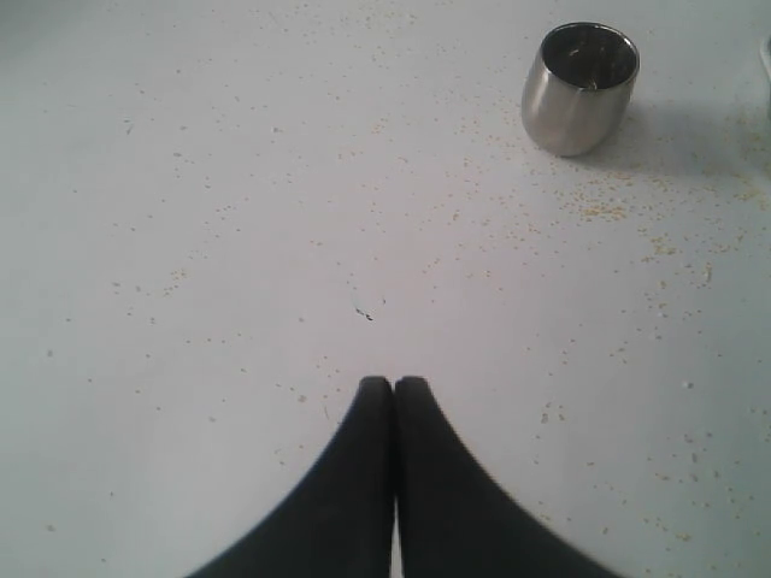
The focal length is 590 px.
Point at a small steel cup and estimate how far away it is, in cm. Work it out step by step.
Location: (576, 93)
Edges: (530, 70), (625, 108)
Apparent size = √((625 − 530)² + (108 − 70)²) = 102 px
Actual size ≈ 7.0 cm
Distance = focal length × actual size / apparent size = 590 × 7.0 / 102 = 40.5 cm
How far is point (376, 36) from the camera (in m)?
0.53
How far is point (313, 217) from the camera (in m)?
0.44
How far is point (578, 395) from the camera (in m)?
0.37
